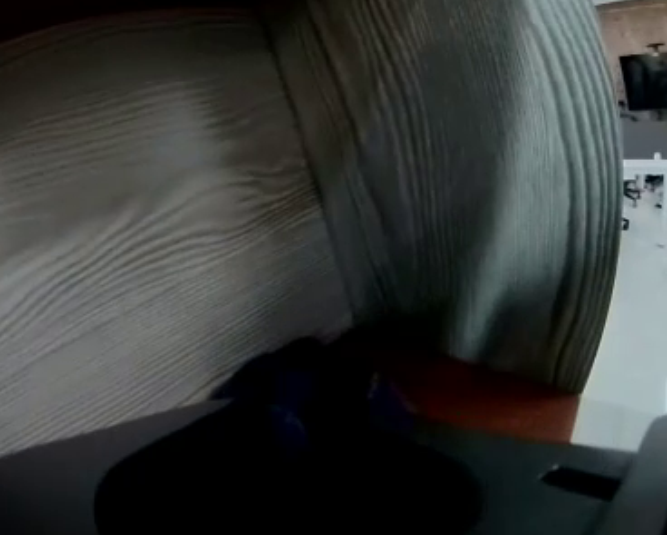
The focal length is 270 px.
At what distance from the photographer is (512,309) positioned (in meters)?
0.107

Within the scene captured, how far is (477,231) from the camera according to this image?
0.341ft

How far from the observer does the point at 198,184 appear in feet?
0.351

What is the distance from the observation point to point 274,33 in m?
0.115

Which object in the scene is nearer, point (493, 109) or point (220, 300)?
point (493, 109)

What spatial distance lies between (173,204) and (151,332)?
0.056m

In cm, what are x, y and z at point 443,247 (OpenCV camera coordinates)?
(4.8, -0.8, 11.8)

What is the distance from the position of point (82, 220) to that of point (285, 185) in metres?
0.097

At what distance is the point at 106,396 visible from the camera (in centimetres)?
8.5

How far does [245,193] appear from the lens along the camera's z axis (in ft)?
0.406

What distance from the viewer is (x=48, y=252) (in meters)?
0.067

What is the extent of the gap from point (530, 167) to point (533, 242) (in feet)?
0.086

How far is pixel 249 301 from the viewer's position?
130mm

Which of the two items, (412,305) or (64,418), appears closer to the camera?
(64,418)

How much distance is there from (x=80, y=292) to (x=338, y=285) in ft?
0.450

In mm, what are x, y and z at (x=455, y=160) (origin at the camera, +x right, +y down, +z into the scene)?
(47, -39, 97)

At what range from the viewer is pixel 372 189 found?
129mm

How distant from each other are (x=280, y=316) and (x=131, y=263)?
7.9 cm

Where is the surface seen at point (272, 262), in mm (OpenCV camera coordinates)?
(-31, -3, 138)

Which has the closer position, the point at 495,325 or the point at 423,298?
the point at 495,325

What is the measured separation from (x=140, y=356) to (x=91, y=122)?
0.099m
